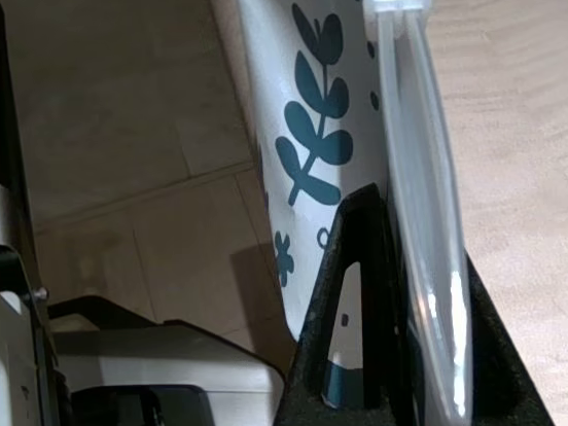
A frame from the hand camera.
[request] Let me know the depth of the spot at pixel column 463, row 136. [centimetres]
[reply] 31.7 centimetres
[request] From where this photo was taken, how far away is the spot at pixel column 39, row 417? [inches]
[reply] 16.6 inches
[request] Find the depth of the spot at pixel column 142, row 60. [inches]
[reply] 55.5 inches
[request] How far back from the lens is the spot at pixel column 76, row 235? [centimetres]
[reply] 121.1 centimetres
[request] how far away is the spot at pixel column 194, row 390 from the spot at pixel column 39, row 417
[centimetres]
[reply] 37.1 centimetres
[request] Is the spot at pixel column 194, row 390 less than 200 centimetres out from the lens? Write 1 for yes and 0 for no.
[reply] 1
